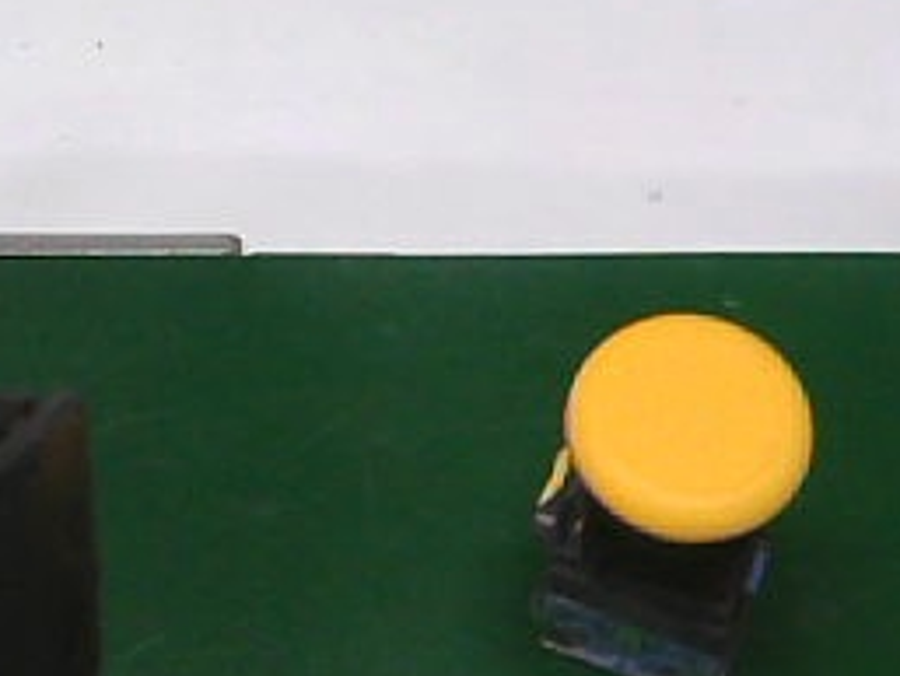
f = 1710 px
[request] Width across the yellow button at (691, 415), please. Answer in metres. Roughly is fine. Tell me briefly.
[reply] The width across the yellow button at (691, 415) works out to 0.04m.
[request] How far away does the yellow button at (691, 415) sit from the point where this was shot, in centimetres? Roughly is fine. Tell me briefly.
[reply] The camera sees the yellow button at (691, 415) at a depth of 27cm.
